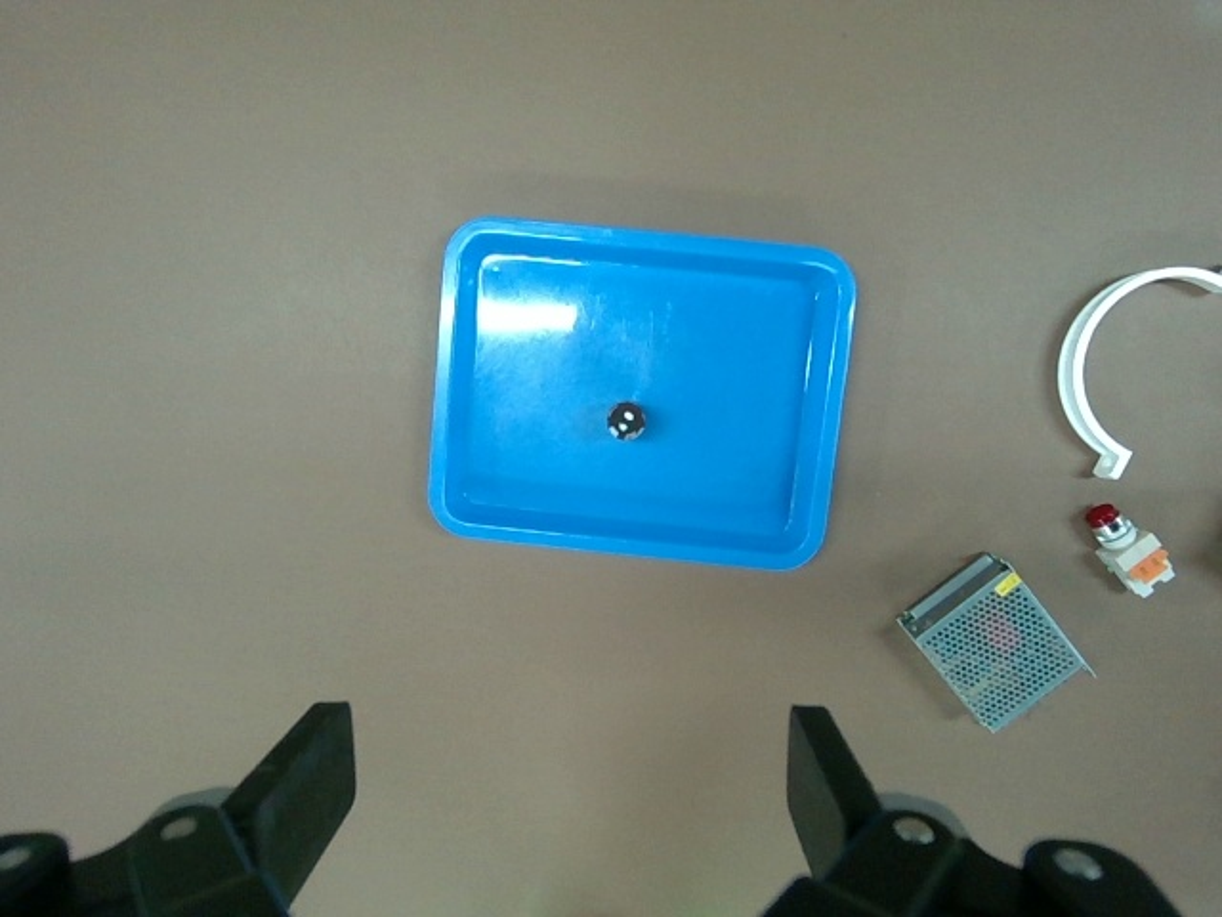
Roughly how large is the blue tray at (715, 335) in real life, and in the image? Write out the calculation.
Actual size ≈ 33.3 cm
Edges: (438, 372), (841, 413)
Size in the image = sqrt((841 - 438)^2 + (413 - 372)^2) = 405 px
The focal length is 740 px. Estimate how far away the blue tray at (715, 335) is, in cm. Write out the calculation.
Depth = focal length * actual size / size in the image = 740 * 33.3 / 405 = 60.8 cm
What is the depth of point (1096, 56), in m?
0.592
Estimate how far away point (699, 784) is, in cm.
67.9
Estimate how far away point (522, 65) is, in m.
0.605
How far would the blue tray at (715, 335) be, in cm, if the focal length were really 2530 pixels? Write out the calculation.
Depth = focal length * actual size / size in the image = 2530 * 33.3 / 405 = 208.0 cm
